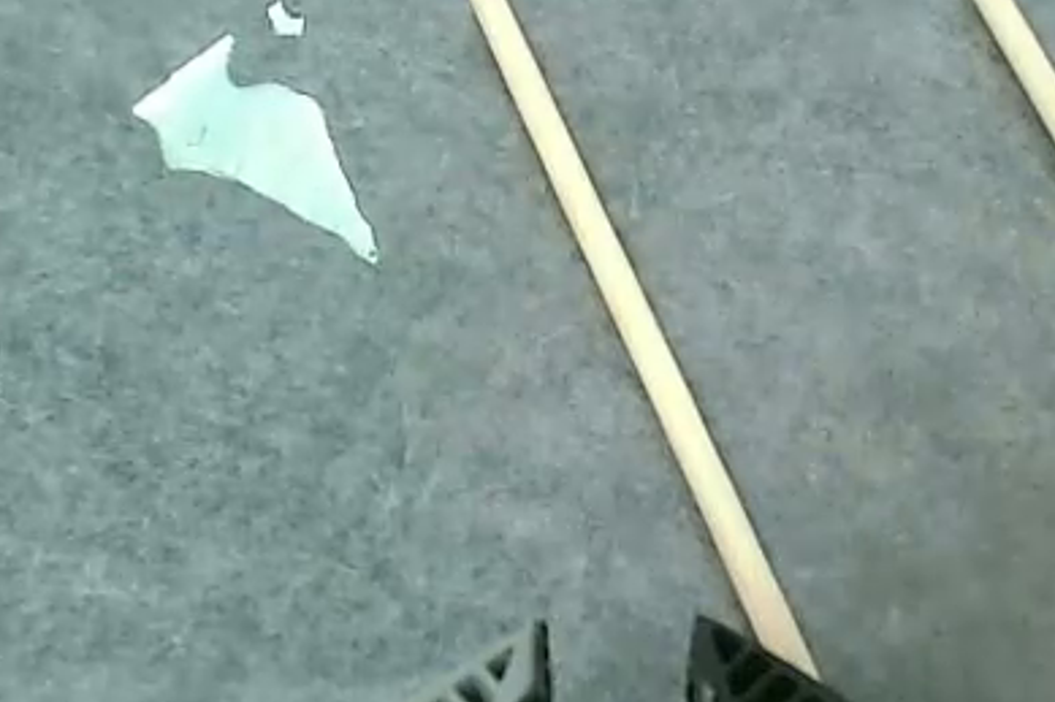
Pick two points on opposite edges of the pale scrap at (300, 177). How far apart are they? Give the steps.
True size ≈ 4.0 cm
Edge pixels: (170, 79), (373, 233)
Size in pixels = √((373 - 170)² + (233 - 79)²) = 255 px
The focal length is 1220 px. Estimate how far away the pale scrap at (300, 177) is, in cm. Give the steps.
Distance from the camera = focal length · true size / size in pixels = 1220 · 4.0 / 255 = 19.1 cm
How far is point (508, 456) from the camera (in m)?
0.177
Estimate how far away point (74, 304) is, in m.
0.175
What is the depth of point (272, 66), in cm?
19.3
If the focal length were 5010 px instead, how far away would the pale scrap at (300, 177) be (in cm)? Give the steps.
Distance from the camera = focal length · true size / size in pixels = 5010 · 4.0 / 255 = 78.6 cm
